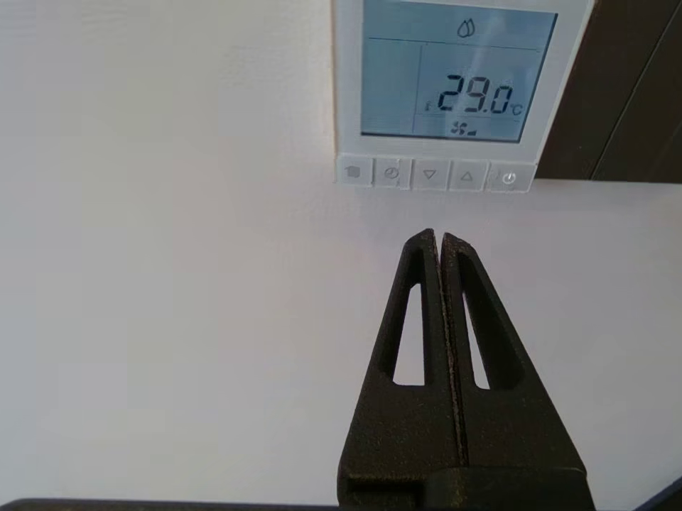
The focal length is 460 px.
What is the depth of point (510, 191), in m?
0.201
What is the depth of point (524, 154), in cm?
18.7
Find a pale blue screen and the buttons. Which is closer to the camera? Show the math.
Pale blue screen: at (454, 79), depth ~ 16.4 cm
Buttons: at (430, 173), depth ~ 19.3 cm
Depths: 16.4 < 19.3
Answer: pale blue screen
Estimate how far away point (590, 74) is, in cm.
16.9
